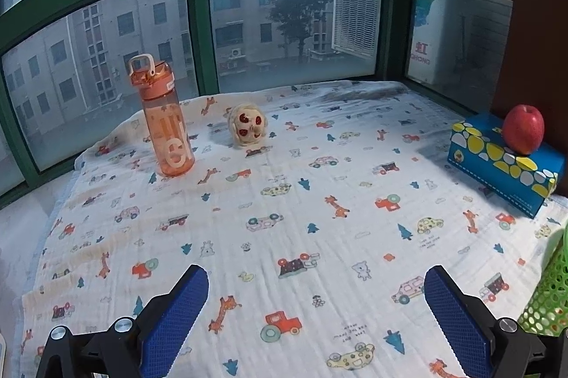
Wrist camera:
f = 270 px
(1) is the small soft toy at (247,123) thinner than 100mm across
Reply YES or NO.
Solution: YES
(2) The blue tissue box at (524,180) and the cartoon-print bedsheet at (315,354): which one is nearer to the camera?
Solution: the cartoon-print bedsheet
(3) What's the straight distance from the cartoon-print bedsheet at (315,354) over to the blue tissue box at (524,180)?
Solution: 16.1in
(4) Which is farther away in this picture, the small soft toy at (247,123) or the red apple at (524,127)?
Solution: the small soft toy
